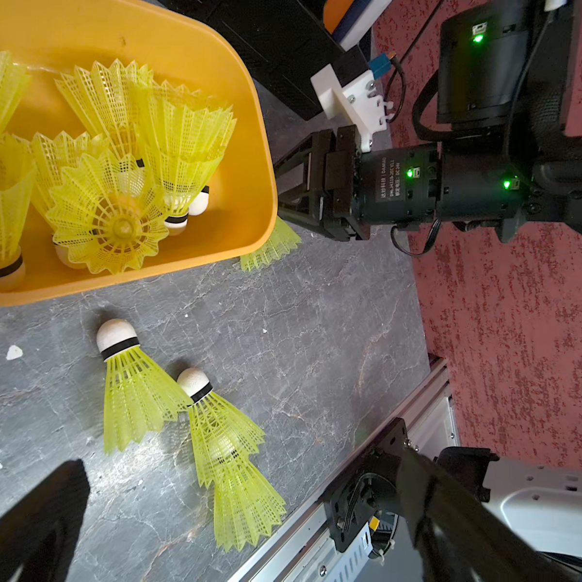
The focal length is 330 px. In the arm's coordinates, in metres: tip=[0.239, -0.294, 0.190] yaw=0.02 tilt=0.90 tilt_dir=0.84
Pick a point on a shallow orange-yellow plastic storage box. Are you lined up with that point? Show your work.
Shallow orange-yellow plastic storage box: pixel (56, 35)
Spot straight below the gripper: (78, 395)
Offset right in the image ~ -0.036 m
Offset up in the image ~ 0.217 m
Image right, in the arm's axes = (cos(yaw), sin(yaw)) = (cos(0.02), sin(0.02)) = (1.000, 0.020)
Image up, in the arm's axes = (-sin(yaw), cos(yaw)) = (-0.020, 1.000)
Move = offset right * image right + offset up * image up = -0.036 * (1.000, 0.020) + 0.217 * (-0.020, 1.000) = (-0.040, 0.216) m
Goal = tip + move = (0.239, -0.294) + (-0.040, 0.216) = (0.199, -0.078) m
Distance to move = sqrt((-0.040)**2 + 0.216**2) = 0.220 m
Lined up (within 0.02 m)? 0.220 >= 0.02, so no
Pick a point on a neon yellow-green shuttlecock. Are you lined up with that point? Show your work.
Neon yellow-green shuttlecock: pixel (282, 241)
Spot straight below the gripper: (78, 395)
Offset right in the image ~ 0.167 m
Offset up in the image ~ 0.125 m
Image right, in the arm's axes = (cos(yaw), sin(yaw)) = (cos(0.02), sin(0.02)) = (1.000, 0.020)
Image up, in the arm's axes = (-sin(yaw), cos(yaw)) = (-0.020, 1.000)
Move = offset right * image right + offset up * image up = 0.167 * (1.000, 0.020) + 0.125 * (-0.020, 1.000) = (0.165, 0.128) m
Goal = tip + move = (0.239, -0.294) + (0.165, 0.128) = (0.404, -0.166) m
Distance to move = sqrt(0.165**2 + 0.128**2) = 0.209 m
Lined up (within 0.02 m)? 0.209 >= 0.02, so no
